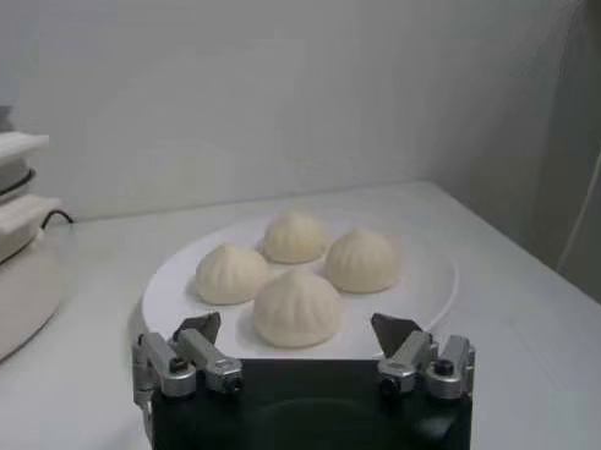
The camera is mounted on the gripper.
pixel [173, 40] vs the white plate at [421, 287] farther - Pixel [173, 40].
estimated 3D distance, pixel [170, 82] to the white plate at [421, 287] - 50.9 centimetres.
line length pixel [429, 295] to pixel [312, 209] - 33.2 centimetres.
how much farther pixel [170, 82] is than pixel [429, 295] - 27.8 centimetres.
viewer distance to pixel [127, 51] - 63.0 centimetres.
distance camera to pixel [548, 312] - 36.1 centimetres.
